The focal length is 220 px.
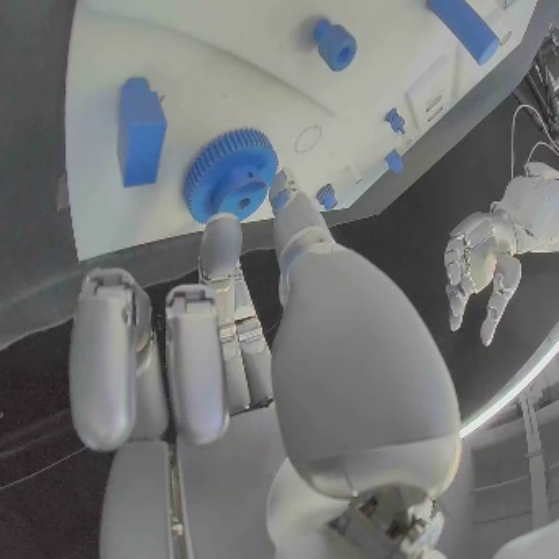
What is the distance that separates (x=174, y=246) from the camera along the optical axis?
156mm

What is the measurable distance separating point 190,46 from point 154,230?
0.297ft

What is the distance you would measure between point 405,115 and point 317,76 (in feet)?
0.570

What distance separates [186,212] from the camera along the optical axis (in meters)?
0.131

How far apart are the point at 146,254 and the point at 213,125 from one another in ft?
0.295

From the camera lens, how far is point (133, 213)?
10.0 cm

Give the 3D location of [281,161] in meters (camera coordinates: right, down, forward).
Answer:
(0.001, -0.069, 0.153)

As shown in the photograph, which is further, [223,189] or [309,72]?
[223,189]

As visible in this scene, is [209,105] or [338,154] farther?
[338,154]

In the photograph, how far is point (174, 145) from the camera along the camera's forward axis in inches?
3.39

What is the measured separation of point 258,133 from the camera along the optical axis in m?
0.112

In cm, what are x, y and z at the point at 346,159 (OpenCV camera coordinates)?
(7.0, -10.1, 21.3)

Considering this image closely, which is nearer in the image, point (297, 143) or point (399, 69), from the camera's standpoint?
point (399, 69)

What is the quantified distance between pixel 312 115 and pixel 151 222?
11.2 centimetres

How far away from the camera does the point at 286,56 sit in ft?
0.222

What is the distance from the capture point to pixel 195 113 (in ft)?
0.265

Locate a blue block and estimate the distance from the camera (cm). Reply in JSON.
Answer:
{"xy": [141, 128], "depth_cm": 5.1}

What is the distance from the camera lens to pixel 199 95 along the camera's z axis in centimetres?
7.4
